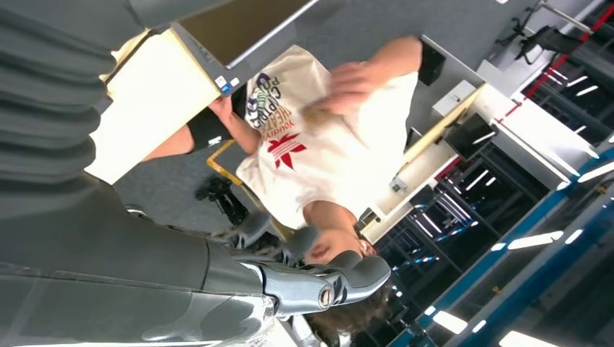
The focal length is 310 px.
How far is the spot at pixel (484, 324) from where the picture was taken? The range from the camera to the spot at pixel (484, 324) is 126.7 in.
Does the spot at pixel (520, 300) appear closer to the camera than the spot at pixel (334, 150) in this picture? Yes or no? No
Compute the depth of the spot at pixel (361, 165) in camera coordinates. Along the camera's viewing axis, the spot at pixel (361, 165) is 29.9 in out.
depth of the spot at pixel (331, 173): The spot at pixel (331, 173) appears at a camera distance of 30.2 in.
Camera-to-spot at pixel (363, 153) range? The estimated depth of the spot at pixel (363, 153) from the camera is 29.8 in.
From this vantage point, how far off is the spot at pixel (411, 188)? In camera coordinates, the spot at pixel (411, 188) has a depth of 107.3 in.
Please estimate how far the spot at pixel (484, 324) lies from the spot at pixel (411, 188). The spot at pixel (411, 188) lies at a distance from the spot at pixel (484, 324) of about 70.6 in.
